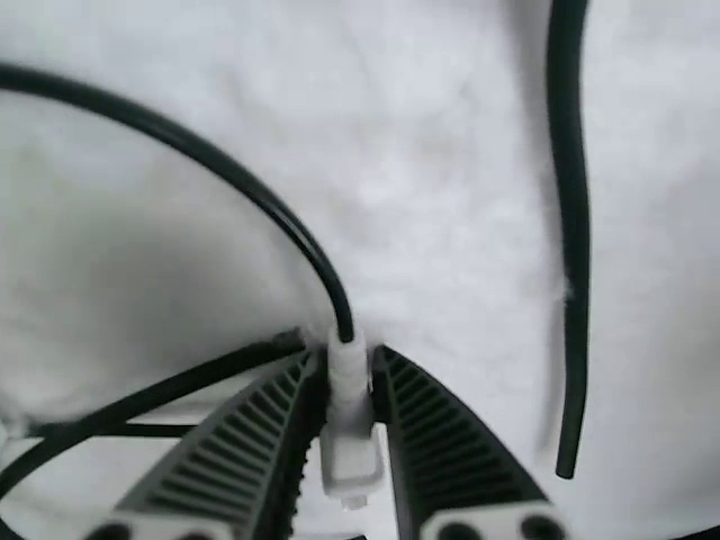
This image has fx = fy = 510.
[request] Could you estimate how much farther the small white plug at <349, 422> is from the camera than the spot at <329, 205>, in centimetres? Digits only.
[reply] 2.1
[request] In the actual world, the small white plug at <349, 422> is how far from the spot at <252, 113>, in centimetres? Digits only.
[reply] 7.3
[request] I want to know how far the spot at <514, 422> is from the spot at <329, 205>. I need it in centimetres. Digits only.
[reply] 9.0
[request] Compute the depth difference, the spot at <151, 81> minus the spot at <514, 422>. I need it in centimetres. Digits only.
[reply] -6.4
